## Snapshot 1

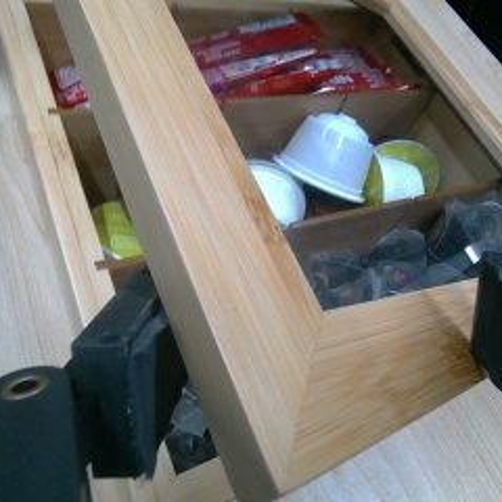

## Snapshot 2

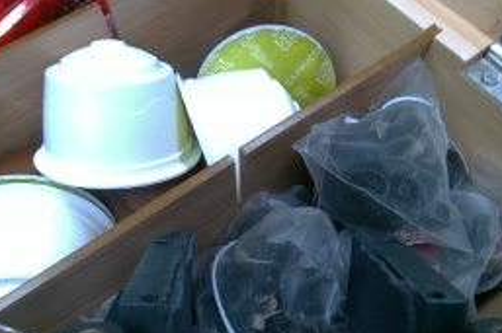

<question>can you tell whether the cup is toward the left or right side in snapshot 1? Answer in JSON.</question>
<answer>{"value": "right"}</answer>
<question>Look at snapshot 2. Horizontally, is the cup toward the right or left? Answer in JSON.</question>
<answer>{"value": "left"}</answer>
